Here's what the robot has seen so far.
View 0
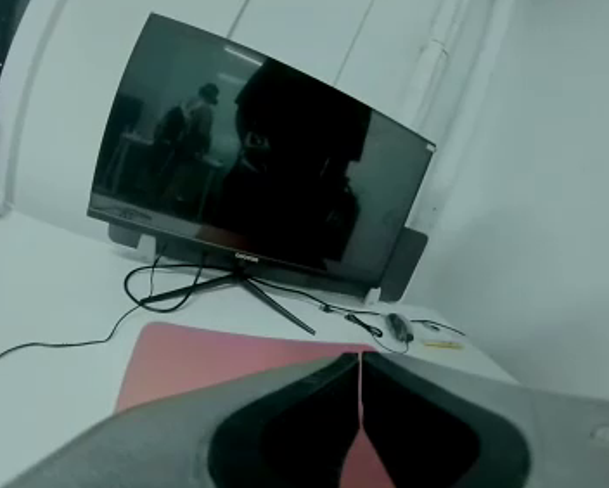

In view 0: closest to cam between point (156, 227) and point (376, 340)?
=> point (156, 227)
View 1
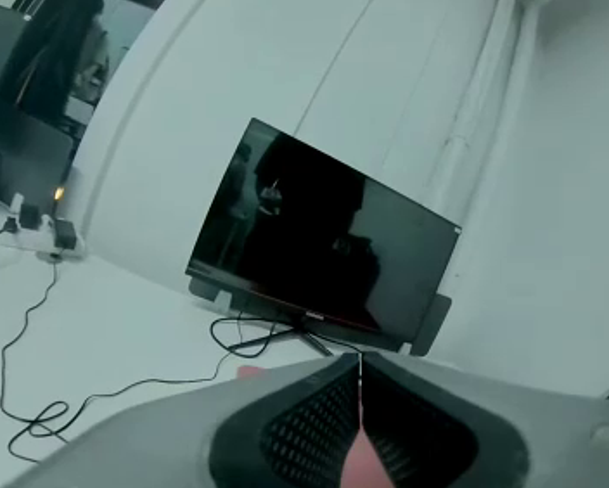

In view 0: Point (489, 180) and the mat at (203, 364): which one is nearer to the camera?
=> the mat at (203, 364)
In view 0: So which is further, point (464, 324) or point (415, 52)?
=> point (464, 324)
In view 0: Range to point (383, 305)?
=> 77.6 cm
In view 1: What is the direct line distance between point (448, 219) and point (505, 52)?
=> 92.9 cm
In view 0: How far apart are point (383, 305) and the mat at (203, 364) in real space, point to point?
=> 55.9 cm
